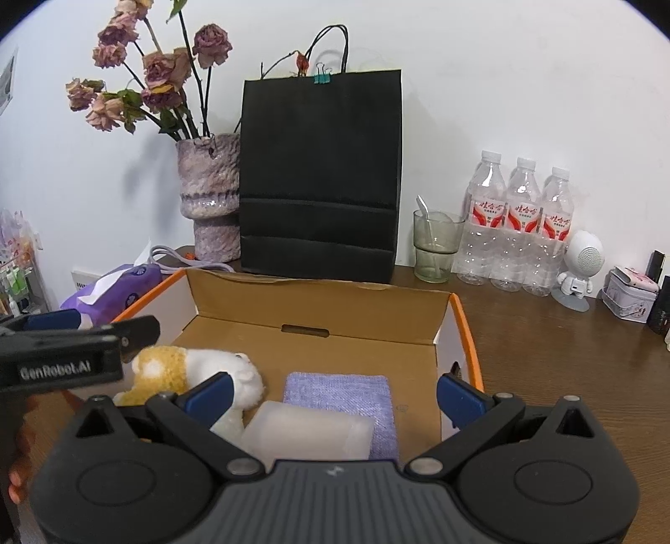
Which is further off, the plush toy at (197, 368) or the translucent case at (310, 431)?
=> the plush toy
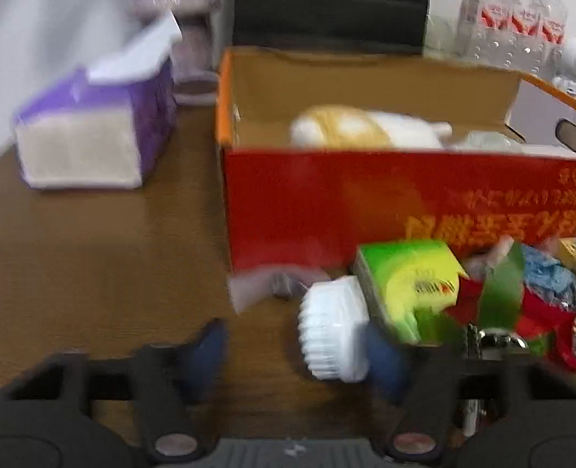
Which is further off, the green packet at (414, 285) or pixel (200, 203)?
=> pixel (200, 203)
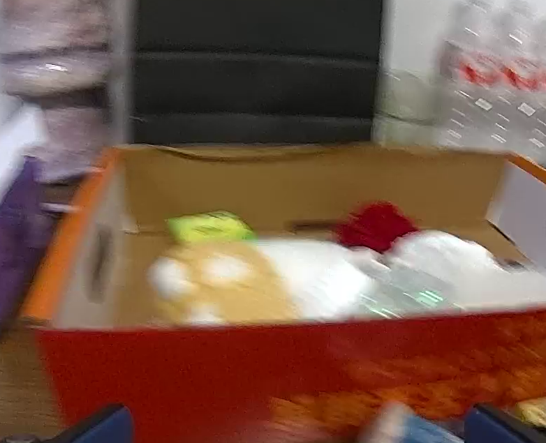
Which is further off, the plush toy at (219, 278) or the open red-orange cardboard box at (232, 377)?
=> the plush toy
